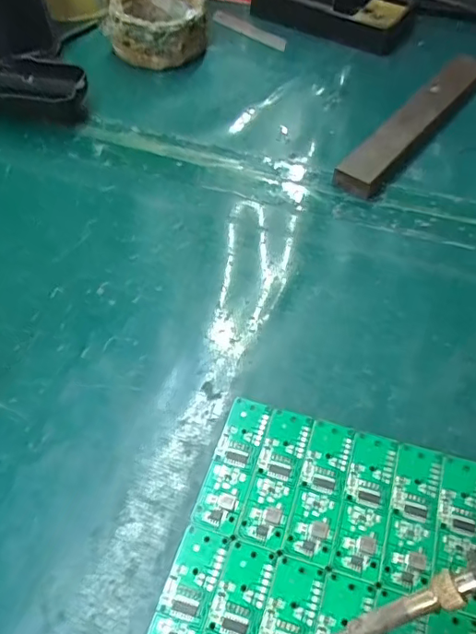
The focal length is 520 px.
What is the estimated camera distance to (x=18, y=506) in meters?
0.249

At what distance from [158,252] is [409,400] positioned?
7.28 inches

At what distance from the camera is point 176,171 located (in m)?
0.401

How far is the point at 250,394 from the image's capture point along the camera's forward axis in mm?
288

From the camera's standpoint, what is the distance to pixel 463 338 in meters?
0.307

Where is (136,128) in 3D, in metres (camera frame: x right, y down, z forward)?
(-0.082, -0.153, 0.434)

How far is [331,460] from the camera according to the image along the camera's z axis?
25.1cm

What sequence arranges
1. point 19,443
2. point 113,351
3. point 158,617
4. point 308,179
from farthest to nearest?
1. point 308,179
2. point 113,351
3. point 19,443
4. point 158,617

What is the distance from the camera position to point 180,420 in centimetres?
27.7

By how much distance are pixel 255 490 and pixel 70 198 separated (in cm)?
25.2

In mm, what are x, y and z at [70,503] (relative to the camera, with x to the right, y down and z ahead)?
(-81, 90, 250)

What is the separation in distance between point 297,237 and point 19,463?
0.721ft

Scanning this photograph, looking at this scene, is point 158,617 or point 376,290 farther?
point 376,290

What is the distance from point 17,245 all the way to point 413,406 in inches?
10.71

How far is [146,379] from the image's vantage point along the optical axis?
11.49 inches

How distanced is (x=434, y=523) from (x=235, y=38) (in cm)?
47.8

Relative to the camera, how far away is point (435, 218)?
1.212 feet

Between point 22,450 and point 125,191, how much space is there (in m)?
0.199

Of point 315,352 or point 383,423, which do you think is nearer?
point 383,423

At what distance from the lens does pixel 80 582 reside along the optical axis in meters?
0.229

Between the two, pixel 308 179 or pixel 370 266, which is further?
pixel 308 179

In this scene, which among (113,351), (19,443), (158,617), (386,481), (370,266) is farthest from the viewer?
(370,266)

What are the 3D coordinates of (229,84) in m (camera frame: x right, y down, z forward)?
(-0.007, -0.204, 0.467)
